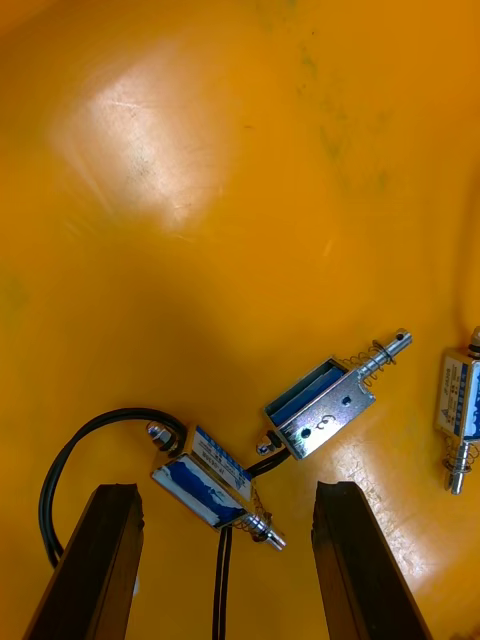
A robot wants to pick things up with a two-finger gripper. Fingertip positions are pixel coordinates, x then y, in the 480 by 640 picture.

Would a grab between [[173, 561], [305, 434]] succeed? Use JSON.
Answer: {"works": false, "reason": "blocked"}

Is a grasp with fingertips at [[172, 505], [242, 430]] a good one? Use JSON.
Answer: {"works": true}

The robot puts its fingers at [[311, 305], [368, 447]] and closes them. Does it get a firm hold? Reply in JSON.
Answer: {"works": true}

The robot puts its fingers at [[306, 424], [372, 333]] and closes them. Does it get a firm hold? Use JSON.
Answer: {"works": false, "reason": "too_narrow"}

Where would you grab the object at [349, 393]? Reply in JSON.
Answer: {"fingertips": [[310, 336], [365, 419]]}

